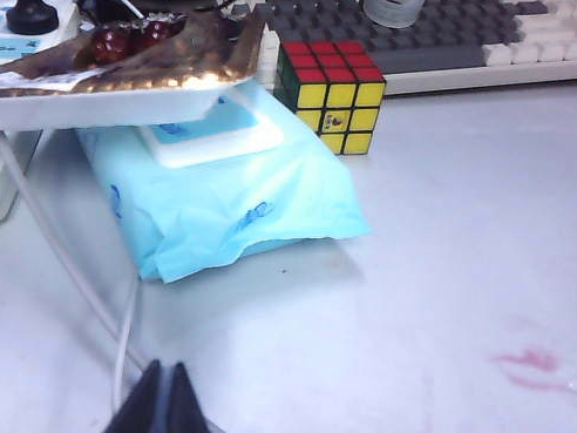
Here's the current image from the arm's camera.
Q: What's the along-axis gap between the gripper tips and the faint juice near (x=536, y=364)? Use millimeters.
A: I'd say 98 millimeters.
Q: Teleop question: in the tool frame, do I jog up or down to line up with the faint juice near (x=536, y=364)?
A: Go down.
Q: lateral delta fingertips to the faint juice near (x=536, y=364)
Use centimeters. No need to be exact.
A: Estimate: 15 centimeters to the right.
